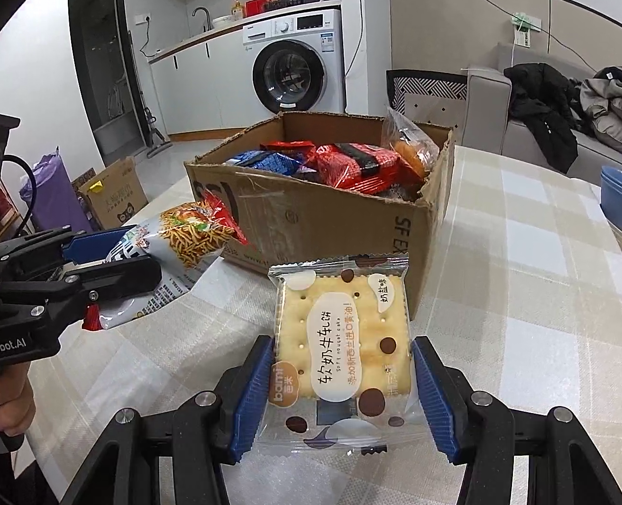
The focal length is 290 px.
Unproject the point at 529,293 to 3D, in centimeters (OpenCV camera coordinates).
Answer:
(20.8, 3.7, 21.9)

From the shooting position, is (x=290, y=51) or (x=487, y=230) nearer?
(x=487, y=230)

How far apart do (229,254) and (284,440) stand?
0.212 metres

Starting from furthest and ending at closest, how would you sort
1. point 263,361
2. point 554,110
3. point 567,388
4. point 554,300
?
point 554,110
point 554,300
point 567,388
point 263,361

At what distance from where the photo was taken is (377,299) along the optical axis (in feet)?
0.411

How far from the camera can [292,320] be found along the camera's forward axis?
123 millimetres

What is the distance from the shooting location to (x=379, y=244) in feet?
0.569

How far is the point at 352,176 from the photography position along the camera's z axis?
0.181m

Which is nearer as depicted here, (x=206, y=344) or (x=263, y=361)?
(x=263, y=361)

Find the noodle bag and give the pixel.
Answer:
(178, 247)

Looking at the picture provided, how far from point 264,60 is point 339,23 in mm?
536

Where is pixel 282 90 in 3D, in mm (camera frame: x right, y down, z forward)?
(-214, -1093, 1740)

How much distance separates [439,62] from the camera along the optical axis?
1559 mm

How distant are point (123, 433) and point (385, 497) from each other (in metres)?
0.156

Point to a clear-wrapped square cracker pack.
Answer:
[343, 346]

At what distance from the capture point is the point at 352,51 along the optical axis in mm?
1378

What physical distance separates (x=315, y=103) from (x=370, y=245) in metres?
1.716

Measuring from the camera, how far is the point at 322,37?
1346mm

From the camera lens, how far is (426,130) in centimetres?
26.2
